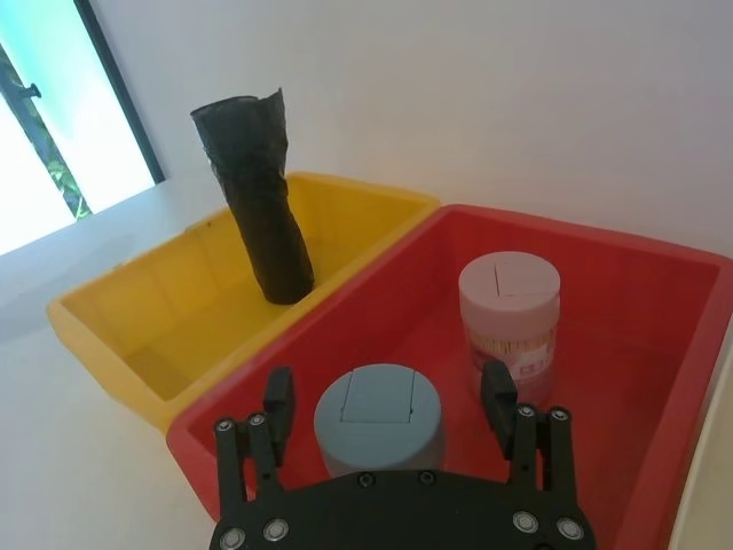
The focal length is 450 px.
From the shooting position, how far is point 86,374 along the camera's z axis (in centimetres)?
35.0

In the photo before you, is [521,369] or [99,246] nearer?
[521,369]

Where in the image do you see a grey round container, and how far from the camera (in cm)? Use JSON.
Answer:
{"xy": [377, 415], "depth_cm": 17.2}

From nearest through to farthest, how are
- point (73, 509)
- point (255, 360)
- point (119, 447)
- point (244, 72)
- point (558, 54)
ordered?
point (255, 360) < point (73, 509) < point (119, 447) < point (558, 54) < point (244, 72)

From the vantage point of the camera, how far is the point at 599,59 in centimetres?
29.5

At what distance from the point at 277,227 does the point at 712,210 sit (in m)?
0.300

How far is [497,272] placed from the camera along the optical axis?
23.5cm

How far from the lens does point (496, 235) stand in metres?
0.310

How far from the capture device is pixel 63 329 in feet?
0.926

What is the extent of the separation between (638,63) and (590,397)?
210 millimetres

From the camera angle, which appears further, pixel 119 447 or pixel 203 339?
pixel 203 339

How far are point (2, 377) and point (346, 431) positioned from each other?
0.349m

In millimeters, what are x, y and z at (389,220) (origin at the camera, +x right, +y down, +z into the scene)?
(19, -44, 374)

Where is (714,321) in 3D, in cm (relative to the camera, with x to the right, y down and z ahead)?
(15.3, 2.1, 19.7)

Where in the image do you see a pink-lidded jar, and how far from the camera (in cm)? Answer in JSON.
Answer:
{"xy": [511, 309], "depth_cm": 21.1}

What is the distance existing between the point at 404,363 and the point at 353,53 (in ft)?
0.964

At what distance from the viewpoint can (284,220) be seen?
1.119ft

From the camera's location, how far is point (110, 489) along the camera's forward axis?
0.262m

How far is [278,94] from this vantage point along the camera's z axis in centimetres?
30.9
